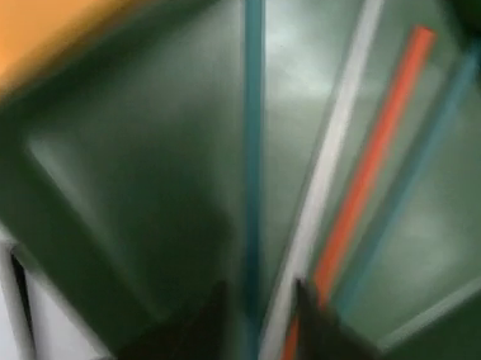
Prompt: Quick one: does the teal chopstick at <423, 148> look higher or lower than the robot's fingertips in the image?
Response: higher

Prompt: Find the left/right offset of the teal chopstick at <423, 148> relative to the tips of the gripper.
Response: right: 7.0cm

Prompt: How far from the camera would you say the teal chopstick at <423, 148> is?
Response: 22.4cm

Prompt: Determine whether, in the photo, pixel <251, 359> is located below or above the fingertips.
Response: below

